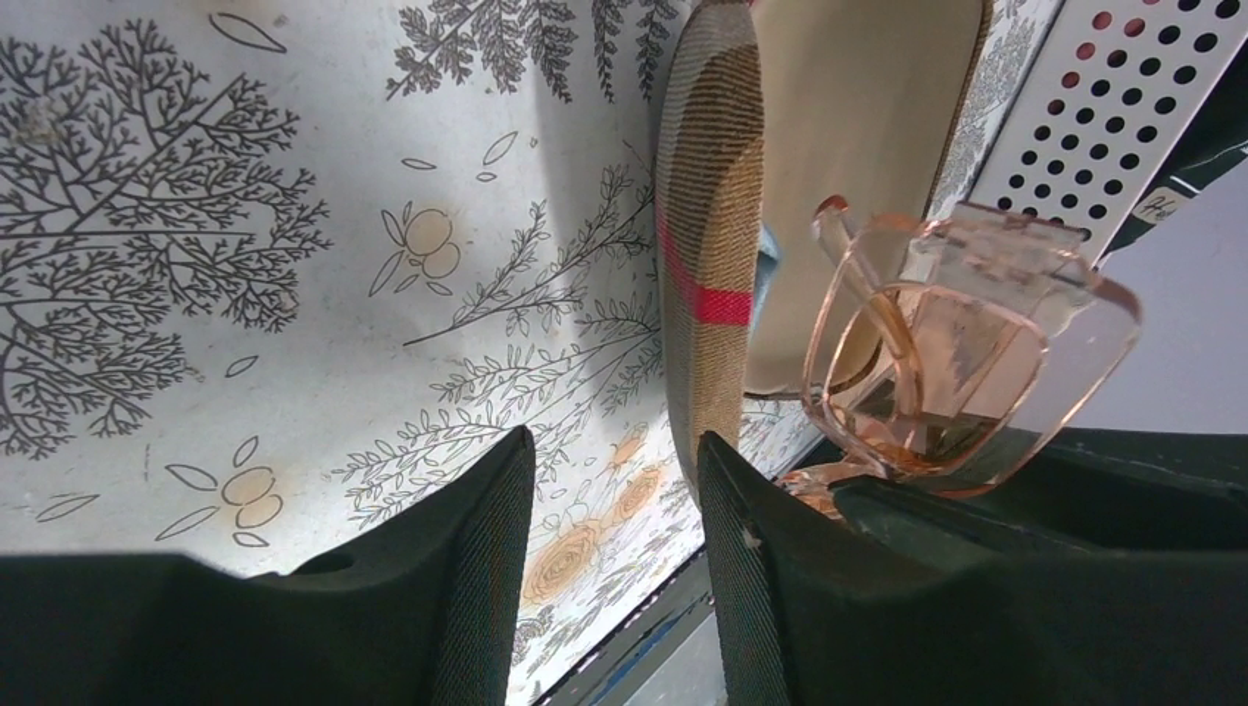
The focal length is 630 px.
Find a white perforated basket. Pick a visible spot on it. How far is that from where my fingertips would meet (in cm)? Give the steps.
Where the fingertips would meet: at (618, 439), depth ≈ 14.9 cm
White perforated basket: at (1132, 59), depth ≈ 33.0 cm
Ahead = object depth − fingertip depth = 33.0 − 14.9 = 18.1 cm
Right of the fingertips ≈ 26.9 cm
Down from the fingertips ≈ -17.7 cm
Total distance = √(ahead² + right² + down²) = √(18.1² + 26.9² + (-17.7)²) = 36.9 cm
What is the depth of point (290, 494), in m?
0.132
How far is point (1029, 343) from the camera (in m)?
0.102
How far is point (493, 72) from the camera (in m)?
0.115
